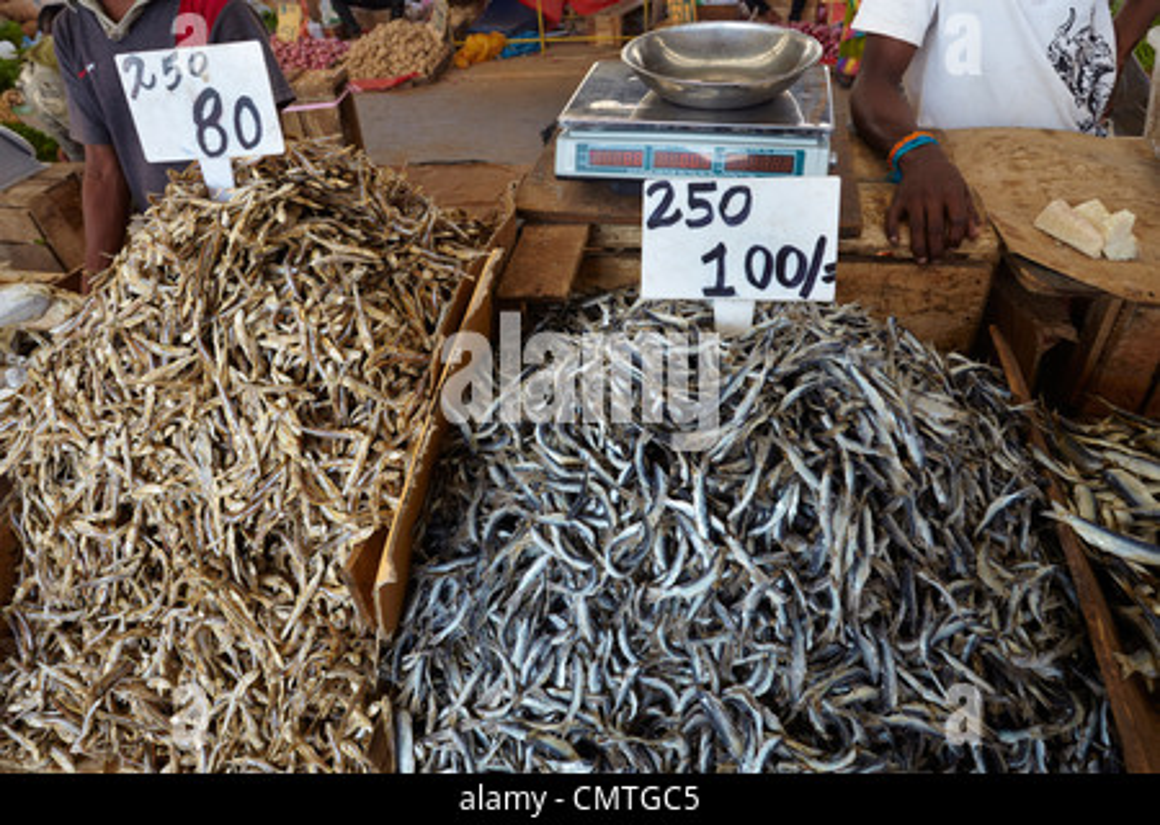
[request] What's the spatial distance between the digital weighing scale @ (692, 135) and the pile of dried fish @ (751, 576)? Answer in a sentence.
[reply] The segment joining the digital weighing scale @ (692, 135) and the pile of dried fish @ (751, 576) has a length of 565 mm.
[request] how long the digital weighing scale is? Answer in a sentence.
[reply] The real-world length of the digital weighing scale comes to approximately 340 mm.
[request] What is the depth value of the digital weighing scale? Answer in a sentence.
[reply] Measured from the camera, the digital weighing scale is 1172 mm away.
